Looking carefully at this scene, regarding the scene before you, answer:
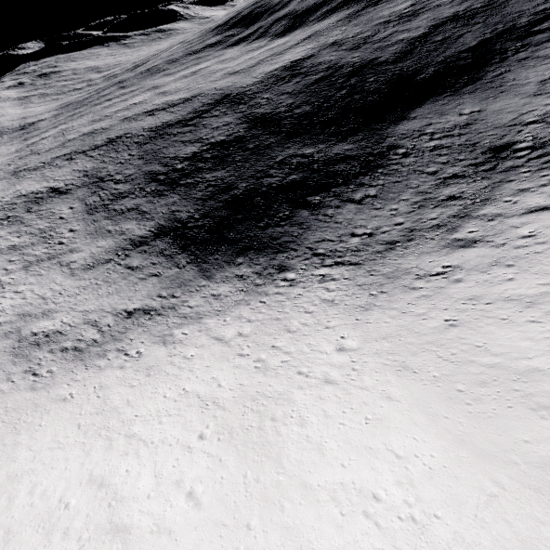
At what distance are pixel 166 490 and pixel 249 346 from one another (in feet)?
38.6

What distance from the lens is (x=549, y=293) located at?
1859 cm

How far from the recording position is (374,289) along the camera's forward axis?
2622 centimetres

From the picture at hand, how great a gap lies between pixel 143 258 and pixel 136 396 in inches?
829

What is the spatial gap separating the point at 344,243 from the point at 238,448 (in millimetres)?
22772

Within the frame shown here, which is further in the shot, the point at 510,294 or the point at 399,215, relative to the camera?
the point at 399,215

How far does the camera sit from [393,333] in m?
21.4

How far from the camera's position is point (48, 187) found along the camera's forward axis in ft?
194

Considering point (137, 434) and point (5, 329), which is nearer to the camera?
point (137, 434)

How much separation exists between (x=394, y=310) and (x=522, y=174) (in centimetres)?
1883

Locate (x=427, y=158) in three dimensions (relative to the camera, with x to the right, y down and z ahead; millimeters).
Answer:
(18390, -14038, 35623)

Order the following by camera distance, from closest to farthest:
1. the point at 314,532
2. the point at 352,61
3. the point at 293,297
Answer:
the point at 314,532 → the point at 293,297 → the point at 352,61

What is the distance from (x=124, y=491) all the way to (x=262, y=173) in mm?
41735

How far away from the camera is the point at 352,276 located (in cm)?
2875

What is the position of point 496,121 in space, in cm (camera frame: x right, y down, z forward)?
(2559, -1776, 3414)

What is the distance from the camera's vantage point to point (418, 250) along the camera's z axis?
27.3 m

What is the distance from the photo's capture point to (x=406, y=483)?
12.4 meters

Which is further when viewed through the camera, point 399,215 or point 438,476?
point 399,215

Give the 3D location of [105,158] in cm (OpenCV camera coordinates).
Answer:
(-3630, -2501, 6392)

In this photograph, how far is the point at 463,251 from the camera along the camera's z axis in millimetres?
24802

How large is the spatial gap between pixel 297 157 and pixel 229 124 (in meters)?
23.0

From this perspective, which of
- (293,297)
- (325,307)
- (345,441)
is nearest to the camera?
(345,441)

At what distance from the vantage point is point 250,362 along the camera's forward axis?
23517 millimetres
